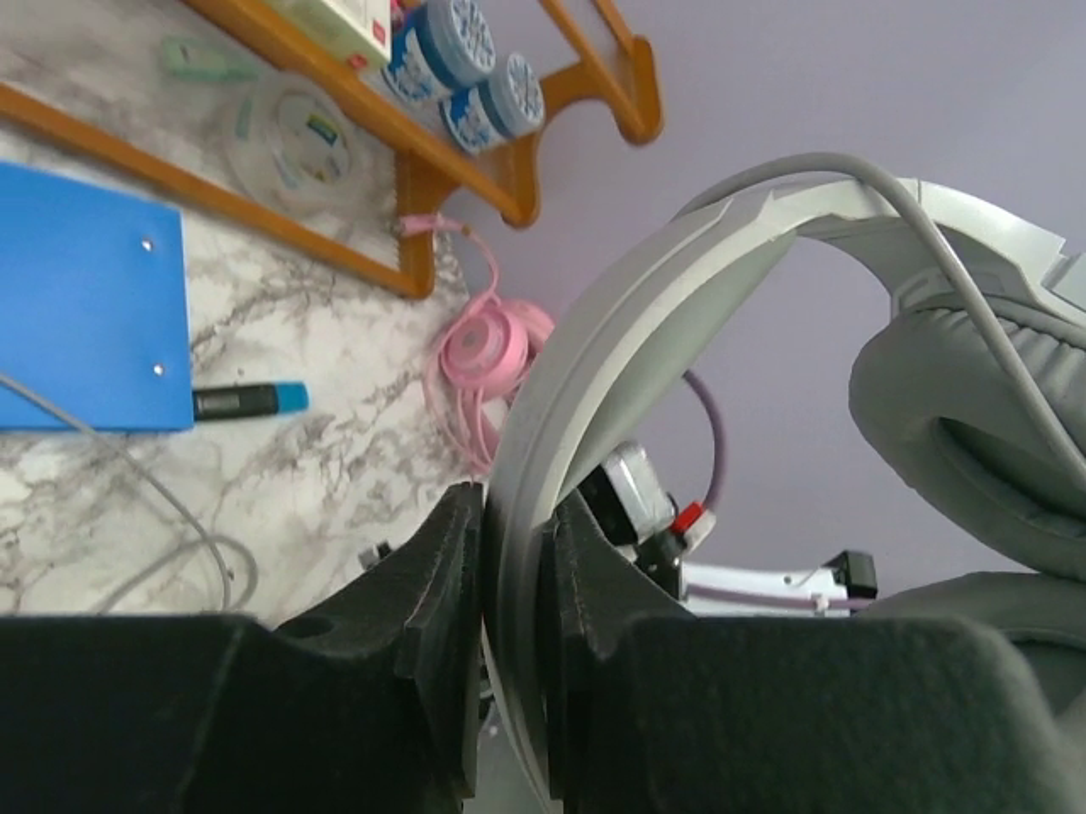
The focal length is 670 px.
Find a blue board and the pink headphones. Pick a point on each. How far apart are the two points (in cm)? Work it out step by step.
Blue board: at (92, 304), depth: about 41.6 cm
Pink headphones: at (484, 351), depth: about 72.0 cm
Gap across the image: about 21.9 cm
Depth gap = 72.0 - 41.6 = 30.4 cm
Distance = sqrt(gap across the image^2 + depth gap^2) = sqrt(21.9^2 + 30.4^2) = 37.5 cm
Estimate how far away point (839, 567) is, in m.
0.482
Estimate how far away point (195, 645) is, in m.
0.032
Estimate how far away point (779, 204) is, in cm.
13.3
